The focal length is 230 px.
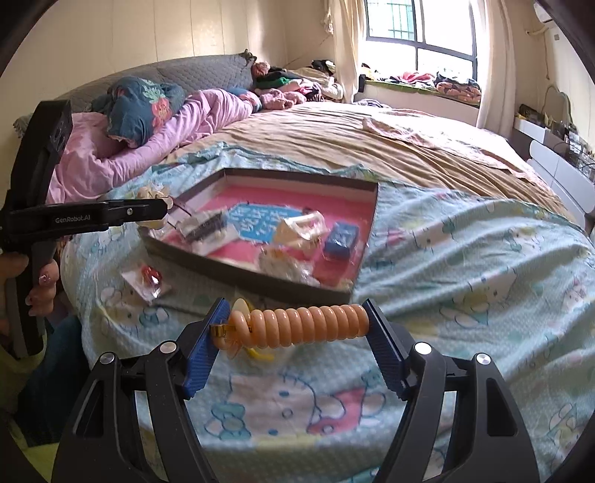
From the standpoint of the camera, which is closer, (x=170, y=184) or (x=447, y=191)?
(x=447, y=191)

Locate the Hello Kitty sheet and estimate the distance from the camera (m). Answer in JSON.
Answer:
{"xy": [465, 282], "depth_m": 0.185}

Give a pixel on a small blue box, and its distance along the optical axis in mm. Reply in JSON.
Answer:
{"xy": [340, 236], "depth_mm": 245}

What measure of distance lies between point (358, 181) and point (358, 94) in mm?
2690

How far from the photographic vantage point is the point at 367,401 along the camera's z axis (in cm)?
13.1

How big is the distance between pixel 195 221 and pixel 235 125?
3.315 feet

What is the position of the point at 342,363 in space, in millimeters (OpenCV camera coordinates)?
(38, 95, 163)

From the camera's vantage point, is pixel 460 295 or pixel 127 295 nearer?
pixel 460 295

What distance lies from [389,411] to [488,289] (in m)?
0.174

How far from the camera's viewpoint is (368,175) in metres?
0.404

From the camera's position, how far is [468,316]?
6.82 inches

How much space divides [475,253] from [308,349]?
0.790ft

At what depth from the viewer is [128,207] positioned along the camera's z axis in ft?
0.463

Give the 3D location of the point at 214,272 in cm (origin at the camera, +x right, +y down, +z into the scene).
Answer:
(-8.5, 3.0, 22.7)

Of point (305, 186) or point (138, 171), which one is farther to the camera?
point (138, 171)

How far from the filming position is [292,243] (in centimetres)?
24.0

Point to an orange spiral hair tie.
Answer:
[305,327]

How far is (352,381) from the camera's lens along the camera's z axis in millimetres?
148

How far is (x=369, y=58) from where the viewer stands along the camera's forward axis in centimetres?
218.9

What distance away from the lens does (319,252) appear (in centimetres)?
26.6
